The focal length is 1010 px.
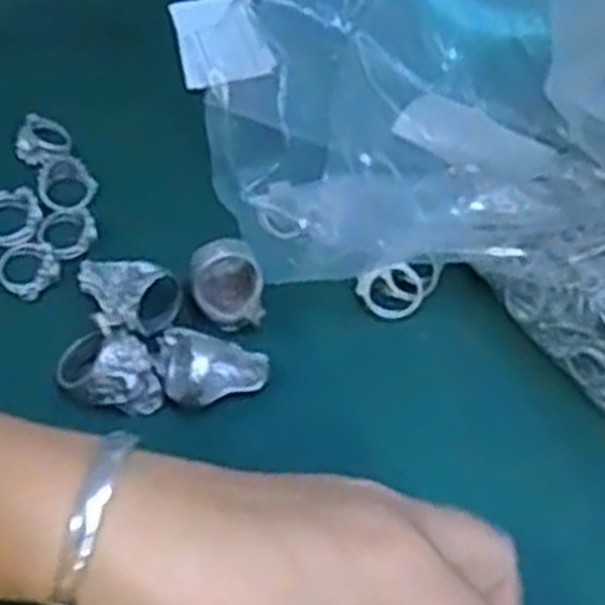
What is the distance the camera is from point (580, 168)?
1.221 ft

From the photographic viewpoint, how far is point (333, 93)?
371 mm

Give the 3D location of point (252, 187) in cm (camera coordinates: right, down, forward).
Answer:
(-1.9, -4.1, 37.9)

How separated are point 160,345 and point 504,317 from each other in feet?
0.430

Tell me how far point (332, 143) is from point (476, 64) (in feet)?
0.189

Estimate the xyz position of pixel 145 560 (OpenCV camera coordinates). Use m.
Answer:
(-0.037, 0.061, 0.234)

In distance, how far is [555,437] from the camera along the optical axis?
0.378 m

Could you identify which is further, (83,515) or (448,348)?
(448,348)

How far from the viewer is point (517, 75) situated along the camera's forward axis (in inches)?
15.17

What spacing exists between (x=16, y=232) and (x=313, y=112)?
0.120 metres

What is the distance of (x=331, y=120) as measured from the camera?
1.224 ft

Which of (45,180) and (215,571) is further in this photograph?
(45,180)

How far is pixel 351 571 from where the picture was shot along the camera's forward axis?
0.784 feet

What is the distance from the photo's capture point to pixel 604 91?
34.7 centimetres

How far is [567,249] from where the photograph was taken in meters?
0.358

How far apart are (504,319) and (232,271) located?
4.10 inches

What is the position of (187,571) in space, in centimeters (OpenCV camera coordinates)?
(-2.7, 6.4, 23.4)

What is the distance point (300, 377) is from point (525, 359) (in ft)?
0.284

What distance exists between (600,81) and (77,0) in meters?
0.237

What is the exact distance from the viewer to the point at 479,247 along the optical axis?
0.367 m
